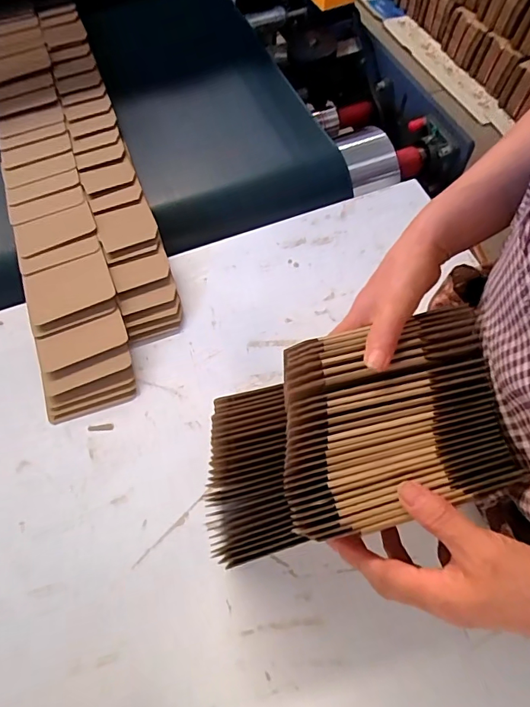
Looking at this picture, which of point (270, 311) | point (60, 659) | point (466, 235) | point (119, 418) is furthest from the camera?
point (270, 311)

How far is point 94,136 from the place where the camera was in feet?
2.43

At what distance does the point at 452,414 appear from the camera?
35.4 cm

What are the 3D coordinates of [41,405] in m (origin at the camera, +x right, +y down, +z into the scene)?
(-0.289, 0.067, 0.571)

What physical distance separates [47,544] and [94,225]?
0.43m

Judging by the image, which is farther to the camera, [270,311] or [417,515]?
[270,311]

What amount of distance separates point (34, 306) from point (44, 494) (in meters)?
0.24

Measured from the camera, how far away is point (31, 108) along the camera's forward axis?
761mm

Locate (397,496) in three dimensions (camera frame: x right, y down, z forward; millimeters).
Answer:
(94, 101, 328)

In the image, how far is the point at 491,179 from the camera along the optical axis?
1.218 feet

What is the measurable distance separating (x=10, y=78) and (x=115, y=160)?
0.30 m

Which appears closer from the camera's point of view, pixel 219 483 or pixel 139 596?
pixel 219 483

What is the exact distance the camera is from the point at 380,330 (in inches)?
14.47

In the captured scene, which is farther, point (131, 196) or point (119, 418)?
point (131, 196)

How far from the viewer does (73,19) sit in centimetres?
88.8

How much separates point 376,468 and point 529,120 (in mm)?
318

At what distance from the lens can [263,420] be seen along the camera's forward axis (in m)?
0.45

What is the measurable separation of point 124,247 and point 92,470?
1.016ft

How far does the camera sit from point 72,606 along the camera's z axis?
477 millimetres

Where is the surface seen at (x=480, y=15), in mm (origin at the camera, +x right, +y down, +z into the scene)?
(988, -1559, 2062)

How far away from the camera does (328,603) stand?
48.1cm

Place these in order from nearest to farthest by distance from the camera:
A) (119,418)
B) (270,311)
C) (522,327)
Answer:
(522,327) < (119,418) < (270,311)

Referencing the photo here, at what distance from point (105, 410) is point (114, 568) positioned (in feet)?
0.60
